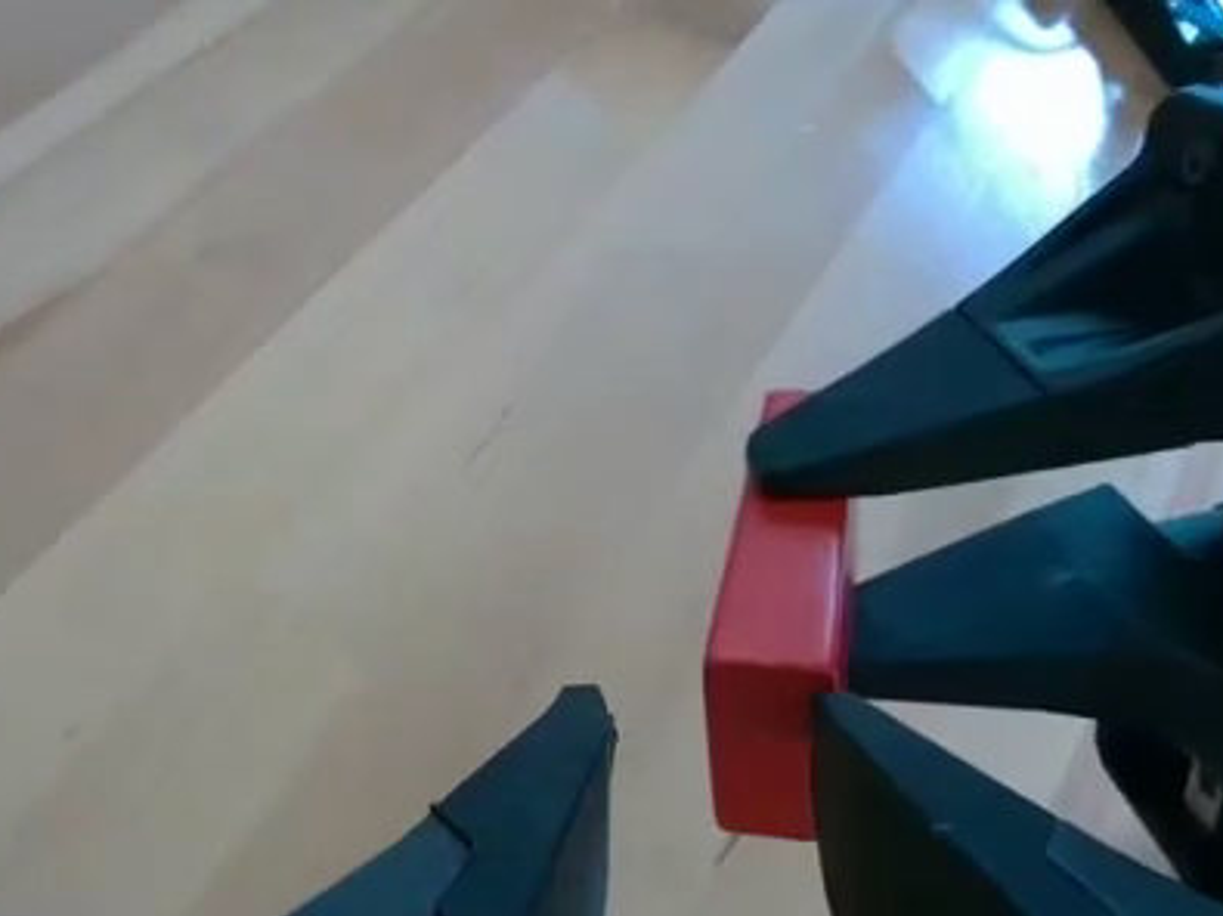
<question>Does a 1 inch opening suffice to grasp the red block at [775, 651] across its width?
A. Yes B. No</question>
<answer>A. Yes</answer>
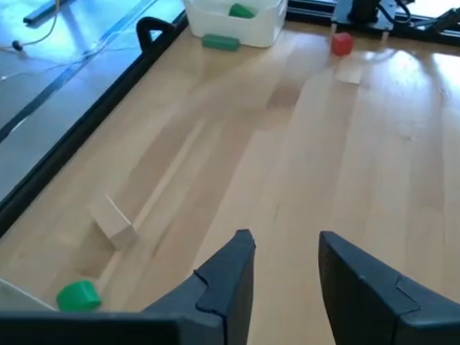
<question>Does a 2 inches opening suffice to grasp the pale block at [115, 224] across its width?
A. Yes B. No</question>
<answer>A. Yes</answer>
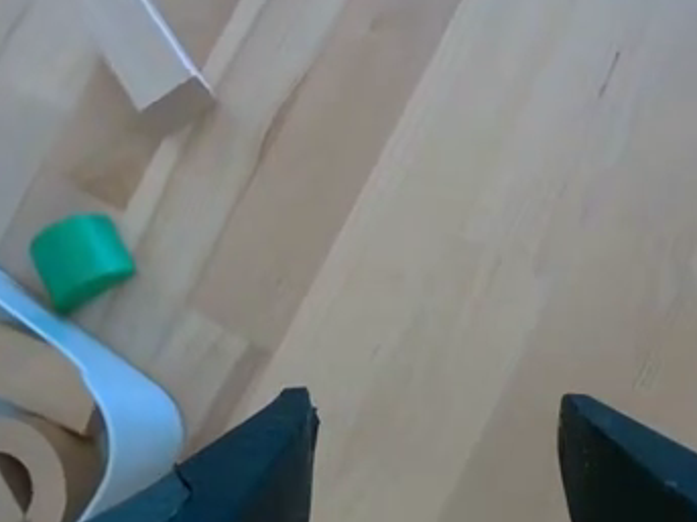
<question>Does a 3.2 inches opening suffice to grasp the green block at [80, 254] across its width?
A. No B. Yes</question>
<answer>B. Yes</answer>
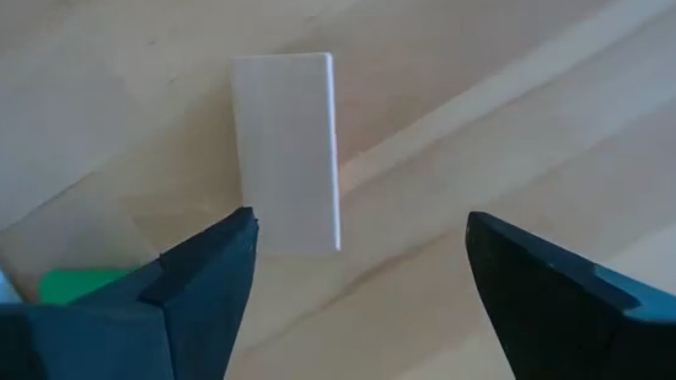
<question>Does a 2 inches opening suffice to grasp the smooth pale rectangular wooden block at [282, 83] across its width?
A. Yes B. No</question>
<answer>A. Yes</answer>
